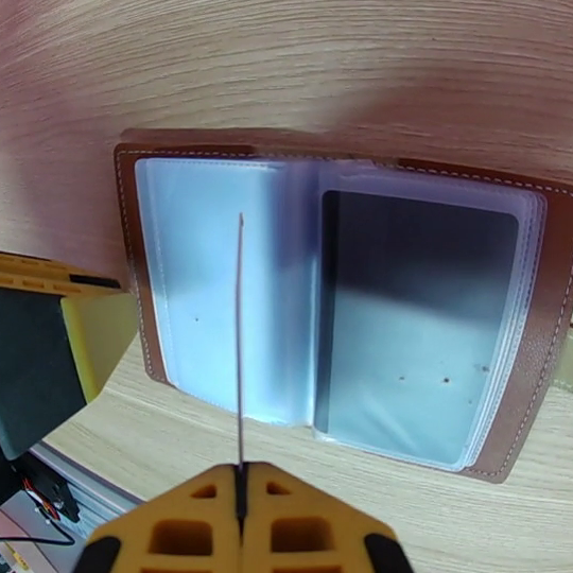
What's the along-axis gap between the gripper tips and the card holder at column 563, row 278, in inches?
1.0
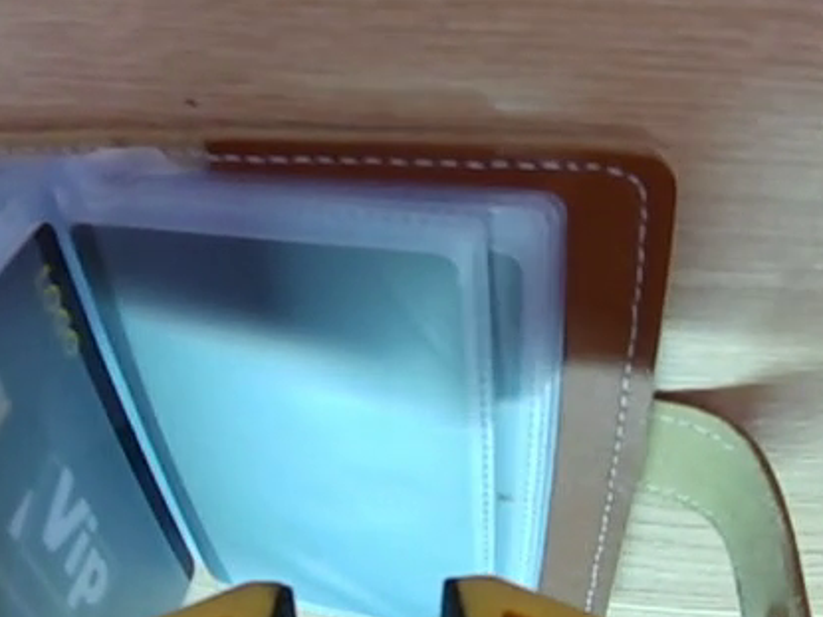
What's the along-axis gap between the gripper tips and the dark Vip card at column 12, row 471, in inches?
0.8
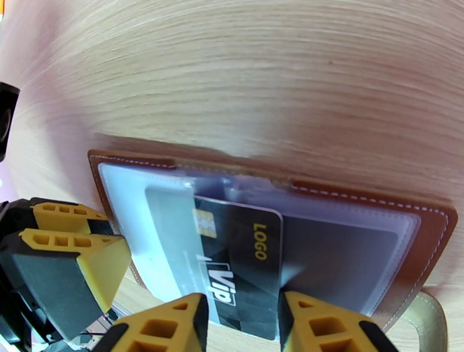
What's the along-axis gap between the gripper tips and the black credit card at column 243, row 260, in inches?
0.3
